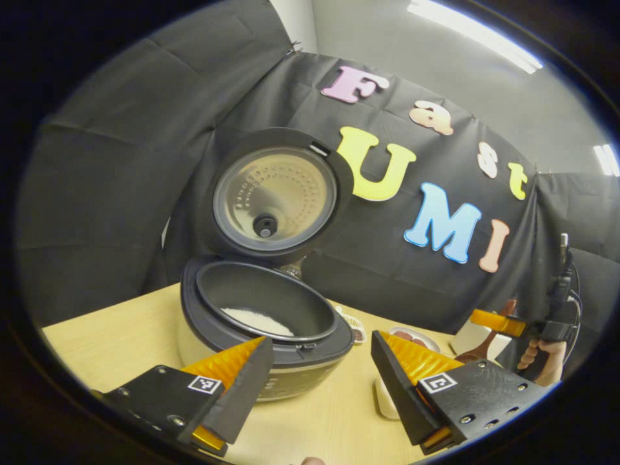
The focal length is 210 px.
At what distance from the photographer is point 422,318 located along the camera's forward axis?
2.839ft

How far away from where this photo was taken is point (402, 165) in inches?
32.53

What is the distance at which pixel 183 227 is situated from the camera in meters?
0.771

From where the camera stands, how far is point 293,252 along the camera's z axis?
42.2 cm

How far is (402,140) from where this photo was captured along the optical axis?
0.830 metres

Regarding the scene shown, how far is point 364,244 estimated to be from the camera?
85.0cm

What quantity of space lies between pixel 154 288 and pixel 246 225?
29.24 inches

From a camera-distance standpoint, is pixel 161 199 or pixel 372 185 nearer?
pixel 161 199

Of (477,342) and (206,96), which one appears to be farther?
(206,96)

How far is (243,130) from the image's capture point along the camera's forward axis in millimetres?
782

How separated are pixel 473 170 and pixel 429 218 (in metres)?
0.438

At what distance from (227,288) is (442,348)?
0.824 m

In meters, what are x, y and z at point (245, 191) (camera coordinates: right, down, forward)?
(-0.107, -0.077, 0.323)

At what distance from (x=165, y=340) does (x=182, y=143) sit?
74.7cm

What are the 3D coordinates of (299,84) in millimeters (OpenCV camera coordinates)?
(-66, -881, 813)

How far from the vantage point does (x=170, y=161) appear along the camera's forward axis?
599 millimetres

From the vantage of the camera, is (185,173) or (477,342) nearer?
(477,342)
